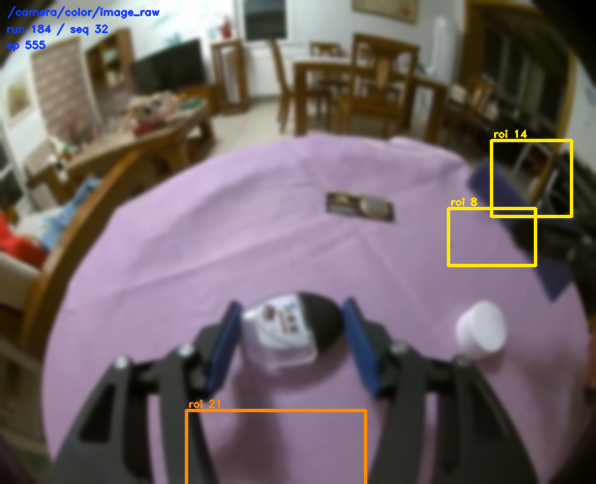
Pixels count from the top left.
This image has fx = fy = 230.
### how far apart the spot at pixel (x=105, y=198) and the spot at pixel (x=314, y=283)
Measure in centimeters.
74.6

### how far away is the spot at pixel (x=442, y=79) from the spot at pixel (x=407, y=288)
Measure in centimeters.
382.8

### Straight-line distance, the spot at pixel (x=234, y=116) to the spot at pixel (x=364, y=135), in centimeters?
167.1

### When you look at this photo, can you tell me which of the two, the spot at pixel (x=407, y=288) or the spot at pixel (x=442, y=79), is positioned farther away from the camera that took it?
spot at pixel (x=442, y=79)

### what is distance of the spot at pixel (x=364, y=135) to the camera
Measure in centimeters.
208.1

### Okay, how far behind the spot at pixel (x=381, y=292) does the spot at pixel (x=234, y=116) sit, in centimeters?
244.2

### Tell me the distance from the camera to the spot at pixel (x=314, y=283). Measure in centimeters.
14.5

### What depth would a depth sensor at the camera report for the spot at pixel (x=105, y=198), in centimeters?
53.8

